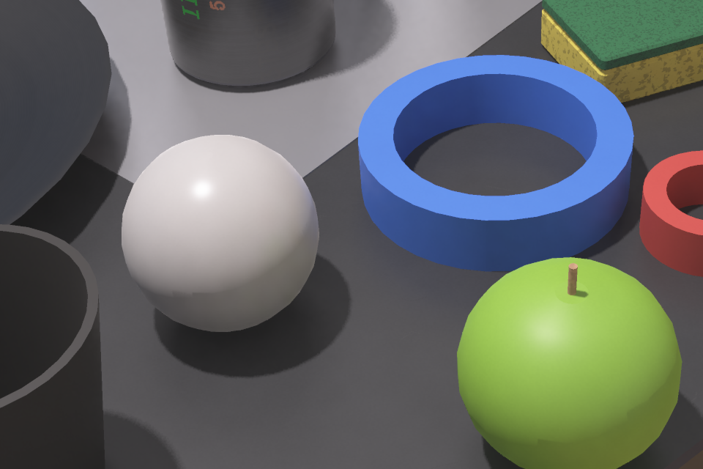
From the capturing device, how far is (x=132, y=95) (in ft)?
1.945

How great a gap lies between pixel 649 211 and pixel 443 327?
0.278ft

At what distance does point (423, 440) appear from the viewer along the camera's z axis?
1.438 feet

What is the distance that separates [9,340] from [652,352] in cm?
19.6

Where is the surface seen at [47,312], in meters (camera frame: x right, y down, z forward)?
(-0.093, 0.024, 0.423)

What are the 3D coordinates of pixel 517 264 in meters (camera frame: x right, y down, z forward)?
(0.059, 0.011, 0.493)

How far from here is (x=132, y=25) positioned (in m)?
0.636

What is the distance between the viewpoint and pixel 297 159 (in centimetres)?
55.2

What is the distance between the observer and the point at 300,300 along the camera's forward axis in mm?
491

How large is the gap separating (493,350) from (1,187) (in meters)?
0.225

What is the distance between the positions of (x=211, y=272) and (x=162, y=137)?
0.144m

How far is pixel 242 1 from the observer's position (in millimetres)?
559

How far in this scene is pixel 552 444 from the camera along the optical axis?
15.41 inches

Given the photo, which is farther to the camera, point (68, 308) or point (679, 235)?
point (679, 235)

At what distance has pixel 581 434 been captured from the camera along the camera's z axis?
1.273 ft

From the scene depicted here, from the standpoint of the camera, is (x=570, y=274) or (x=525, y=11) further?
(x=525, y=11)

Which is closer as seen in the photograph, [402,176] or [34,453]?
[34,453]
